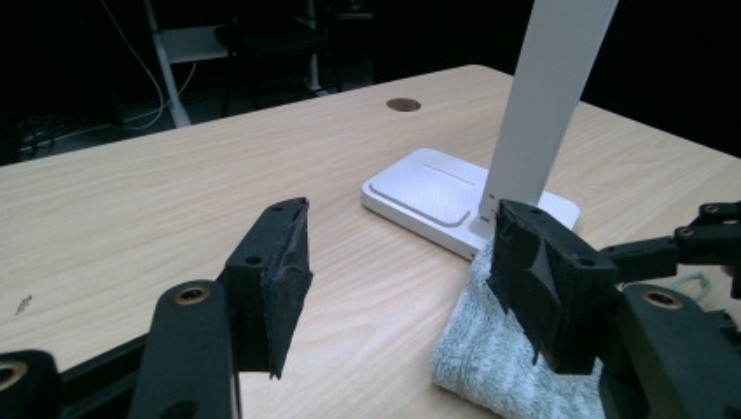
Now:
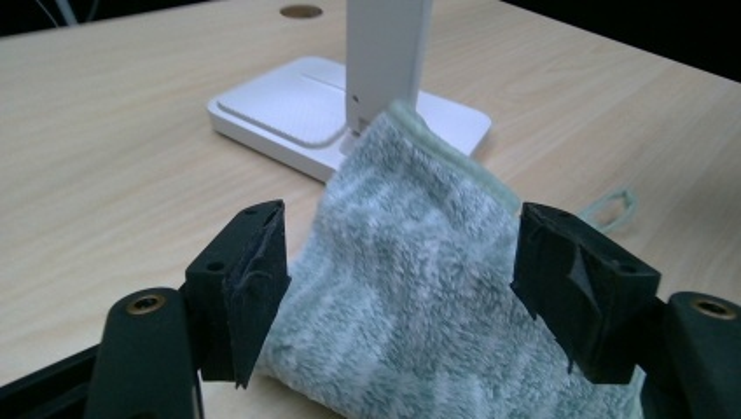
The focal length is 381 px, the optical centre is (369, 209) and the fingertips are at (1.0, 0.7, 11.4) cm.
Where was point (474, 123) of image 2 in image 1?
[566, 210]
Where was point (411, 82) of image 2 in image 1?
[543, 184]
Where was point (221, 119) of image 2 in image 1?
[372, 199]
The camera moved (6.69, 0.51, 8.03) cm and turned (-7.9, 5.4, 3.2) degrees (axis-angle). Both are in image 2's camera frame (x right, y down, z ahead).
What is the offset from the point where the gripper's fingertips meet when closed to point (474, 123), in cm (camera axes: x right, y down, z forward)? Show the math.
Match in image 1: (566, 210)
Lens distortion: small
Corrected for the turn = (566, 210) rotated by (7.9, -5.4, -3.2) degrees = (523, 148)
Disparity in x = 523 - 474 = 49 px
Pixels from centre = 523 - 369 = 154 px
Depth = (focal length * move right - pixels from centre * move ahead) / disparity = (381 * 6.69 - 154 * 8.03) / 49 = (2548.89 - 1236.62) / 49 = 1312.27 / 49 = 26.8 cm
Right of the camera = (x - centre x) * depth / focal length = (474 - 369) * 26.8 / 381 = 7.4 cm
Down from the camera = (y - centre y) * depth / focal length = (123 - 209) * 26.8 / 381 = -6.0 cm
Offset = (right, down, depth) - fingertips = (7.4, -6.0, 26.8) - (1.0, 0.7, 11.4) = (6.4, -6.7, 15.4) cm
Between the fingers? no
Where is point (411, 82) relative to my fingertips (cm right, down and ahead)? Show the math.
Match in image 1: (543, 184)
Lens distortion: small
Corrected for the turn = (543, 184) rotated by (7.9, -5.4, -3.2) degrees = (501, 124)
Disparity in x = 501 - 411 = 90 px
Pixels from centre = 501 - 369 = 132 px
Depth = (focal length * move right - pixels from centre * move ahead) / disparity = (381 * 6.69 - 132 * 8.03) / 90 = (2548.89 - 1059.96) / 90 = 1488.93 / 90 = 16.5 cm
Right of the camera = (x - centre x) * depth / focal length = (411 - 369) * 16.5 / 381 = 1.8 cm
Down from the camera = (y - centre y) * depth / focal length = (82 - 209) * 16.5 / 381 = -5.5 cm
Offset = (right, down, depth) - fingertips = (1.8, -5.5, 16.5) - (1.0, 0.7, 11.4) = (0.8, -6.2, 5.1) cm
Between the fingers? no
